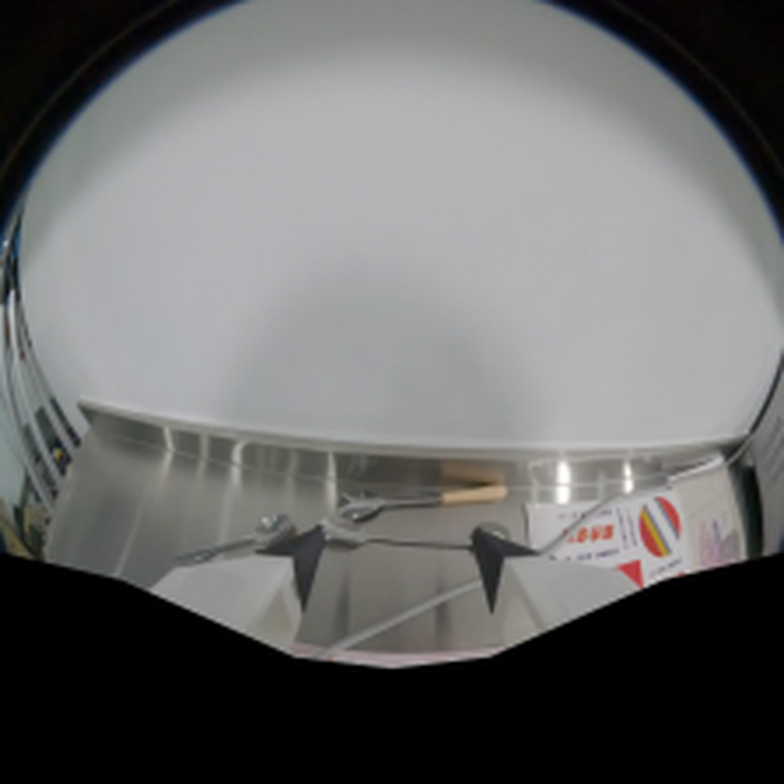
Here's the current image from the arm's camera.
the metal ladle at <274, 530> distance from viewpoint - 8.6 in.
